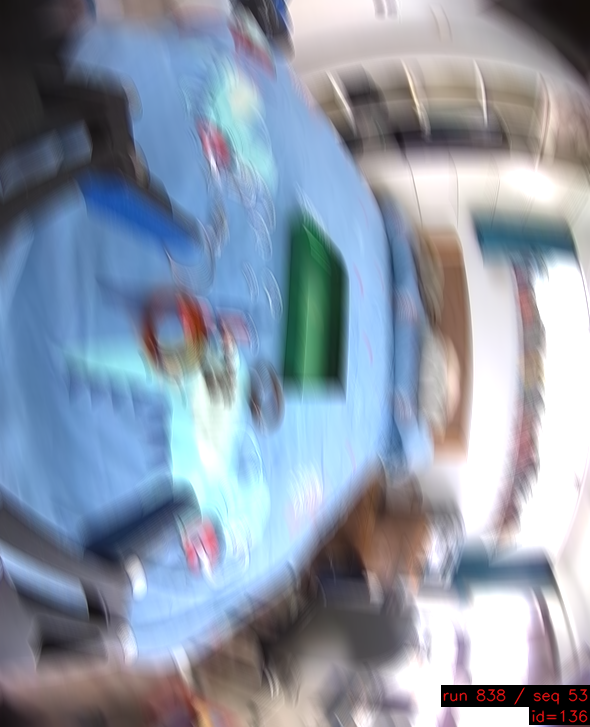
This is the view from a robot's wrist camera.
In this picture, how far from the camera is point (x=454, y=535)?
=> approx. 137.5 cm
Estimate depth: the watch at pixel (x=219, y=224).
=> approx. 31.4 cm
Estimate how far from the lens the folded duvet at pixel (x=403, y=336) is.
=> approx. 140.6 cm
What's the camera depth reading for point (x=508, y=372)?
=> approx. 149.8 cm
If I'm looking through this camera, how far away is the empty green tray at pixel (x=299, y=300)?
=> approx. 43.1 cm
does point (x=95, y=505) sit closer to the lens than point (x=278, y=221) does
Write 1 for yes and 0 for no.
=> 1
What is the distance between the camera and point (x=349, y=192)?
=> approx. 81.4 cm
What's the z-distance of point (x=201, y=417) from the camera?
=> approx. 30.7 cm
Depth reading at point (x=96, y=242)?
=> approx. 19.4 cm
